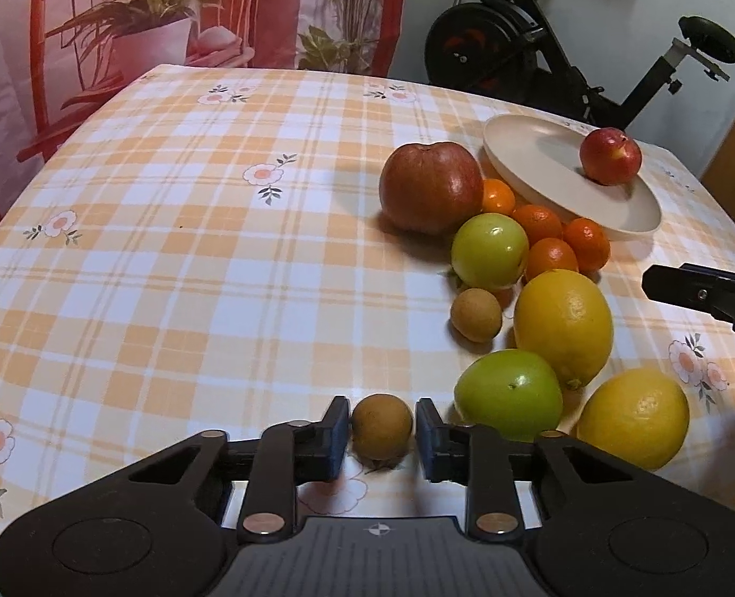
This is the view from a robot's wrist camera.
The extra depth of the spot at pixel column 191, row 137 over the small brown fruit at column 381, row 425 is 17.2 centimetres.
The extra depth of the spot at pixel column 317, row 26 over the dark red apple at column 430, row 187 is 49.0 centimetres.
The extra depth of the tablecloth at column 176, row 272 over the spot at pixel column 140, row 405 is 5.3 centimetres.
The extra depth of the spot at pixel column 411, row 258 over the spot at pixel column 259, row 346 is 5.3 centimetres.
